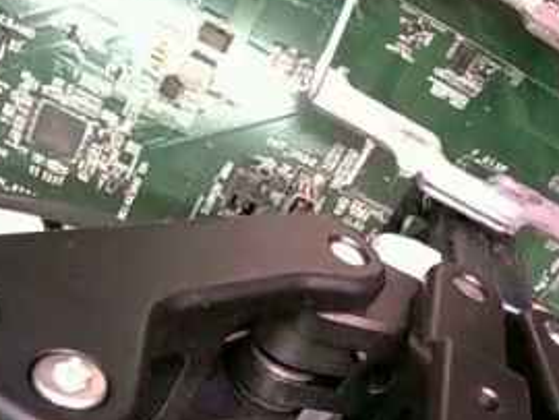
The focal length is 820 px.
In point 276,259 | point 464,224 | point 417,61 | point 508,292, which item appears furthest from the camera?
point 417,61

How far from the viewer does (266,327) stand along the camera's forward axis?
0.370 feet

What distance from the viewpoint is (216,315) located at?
0.099 m

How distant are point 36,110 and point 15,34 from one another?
1.8cm

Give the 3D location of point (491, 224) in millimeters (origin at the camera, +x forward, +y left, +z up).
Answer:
(160, -42, -3)

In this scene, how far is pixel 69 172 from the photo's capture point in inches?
8.46

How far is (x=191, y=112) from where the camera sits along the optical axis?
204 millimetres

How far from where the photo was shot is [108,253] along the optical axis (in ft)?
0.310

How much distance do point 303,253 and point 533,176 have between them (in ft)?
0.353

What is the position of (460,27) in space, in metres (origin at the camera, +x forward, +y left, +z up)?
(0.187, -0.041, 0.041)

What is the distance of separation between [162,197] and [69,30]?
0.146 feet

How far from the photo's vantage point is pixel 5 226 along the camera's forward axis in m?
0.239

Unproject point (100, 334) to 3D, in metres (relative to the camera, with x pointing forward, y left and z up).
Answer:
(0.082, 0.017, -0.012)

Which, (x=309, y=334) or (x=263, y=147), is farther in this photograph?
(x=263, y=147)

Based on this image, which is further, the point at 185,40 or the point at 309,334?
the point at 185,40

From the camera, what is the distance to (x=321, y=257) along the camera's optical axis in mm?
114

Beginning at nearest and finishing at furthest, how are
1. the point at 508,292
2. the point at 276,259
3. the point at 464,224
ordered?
the point at 276,259
the point at 508,292
the point at 464,224

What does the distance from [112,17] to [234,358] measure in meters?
0.108

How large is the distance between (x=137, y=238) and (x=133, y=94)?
11.0 centimetres

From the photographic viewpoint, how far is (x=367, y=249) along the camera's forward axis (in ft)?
0.402

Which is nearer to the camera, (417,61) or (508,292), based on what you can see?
(508,292)

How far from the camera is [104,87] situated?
0.669ft

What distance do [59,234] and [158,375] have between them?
0.021m
